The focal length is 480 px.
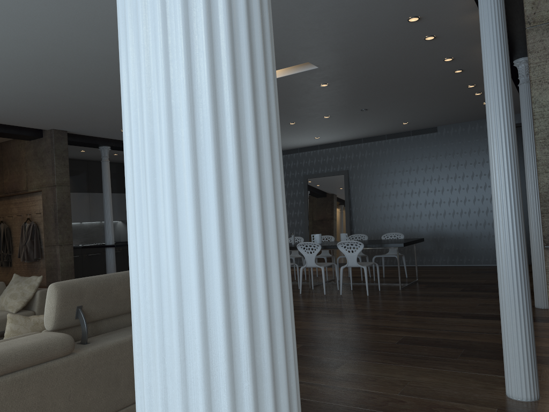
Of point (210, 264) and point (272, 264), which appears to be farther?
point (272, 264)

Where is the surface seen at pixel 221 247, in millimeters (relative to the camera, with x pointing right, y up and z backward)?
(-49, -38, -443)

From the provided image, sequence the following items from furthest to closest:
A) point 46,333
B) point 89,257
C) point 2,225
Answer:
1. point 89,257
2. point 2,225
3. point 46,333

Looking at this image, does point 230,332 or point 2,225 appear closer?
point 230,332

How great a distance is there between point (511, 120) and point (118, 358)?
2742 millimetres

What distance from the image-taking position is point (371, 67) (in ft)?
19.1

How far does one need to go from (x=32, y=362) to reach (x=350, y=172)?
9669mm

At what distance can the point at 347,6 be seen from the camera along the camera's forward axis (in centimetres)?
408

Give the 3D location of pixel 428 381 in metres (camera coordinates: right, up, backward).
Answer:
(1.09, -1.24, -3.36)

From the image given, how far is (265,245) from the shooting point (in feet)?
1.54

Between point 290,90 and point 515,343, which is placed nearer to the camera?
point 515,343

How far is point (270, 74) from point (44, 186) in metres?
8.67

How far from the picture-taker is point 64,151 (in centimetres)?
822

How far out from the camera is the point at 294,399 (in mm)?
491

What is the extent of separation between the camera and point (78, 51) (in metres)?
4.70

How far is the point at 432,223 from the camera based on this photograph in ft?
33.8

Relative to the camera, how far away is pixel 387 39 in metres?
4.94

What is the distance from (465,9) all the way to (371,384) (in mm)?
3356

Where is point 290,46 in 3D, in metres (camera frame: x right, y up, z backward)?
(0.17, 1.66, -4.95)

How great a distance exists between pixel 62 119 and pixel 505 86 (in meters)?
6.58

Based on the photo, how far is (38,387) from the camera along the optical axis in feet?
7.33

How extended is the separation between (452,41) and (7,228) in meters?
8.18

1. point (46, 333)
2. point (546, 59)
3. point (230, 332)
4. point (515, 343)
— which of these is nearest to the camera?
point (230, 332)
